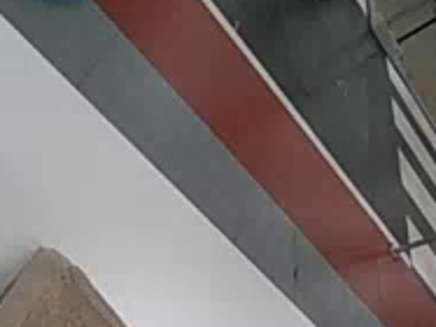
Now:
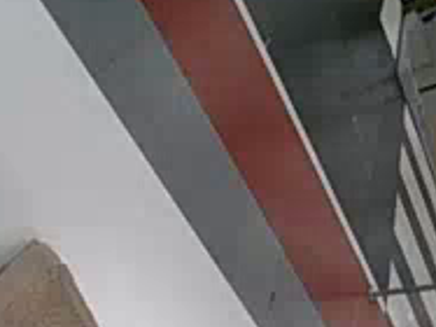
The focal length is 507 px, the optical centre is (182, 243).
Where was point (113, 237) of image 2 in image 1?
[120, 231]
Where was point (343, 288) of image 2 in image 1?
[364, 250]
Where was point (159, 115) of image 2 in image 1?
[145, 119]
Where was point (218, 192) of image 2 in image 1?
[219, 182]
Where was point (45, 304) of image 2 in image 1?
[65, 310]
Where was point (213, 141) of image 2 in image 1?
[203, 133]
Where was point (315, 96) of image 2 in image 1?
[295, 68]
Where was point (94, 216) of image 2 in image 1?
[97, 213]
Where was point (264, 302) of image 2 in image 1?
[288, 281]
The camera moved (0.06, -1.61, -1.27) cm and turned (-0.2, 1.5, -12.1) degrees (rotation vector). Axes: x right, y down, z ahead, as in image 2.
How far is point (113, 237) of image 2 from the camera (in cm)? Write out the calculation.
Match in image 1: (120, 231)
Lens distortion: small
Without the rotation = (120, 231) rotated by (0.2, -1.5, 12.1) degrees = (111, 215)
Shift in y = 215 - 237 = -22 px
Pixels from centre = 215 - 243 = -28 px
Depth = (focal length * move down - pixels from centre * move ahead) / shift = (507 * (-1.61) - (-28) * (-1.27)) / (-22) = (-816.27 - 35.56) / (-22) = -851.83 / (-22) = 38.7 cm
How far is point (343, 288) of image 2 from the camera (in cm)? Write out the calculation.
Match in image 1: (364, 250)
Lens distortion: small
Without the rotation = (364, 250) rotated by (0.2, -1.5, 12.1) degrees = (344, 284)
Shift in y = 284 - 288 = -4 px, too small to triangulate
Depth ≈ 306.7 cm
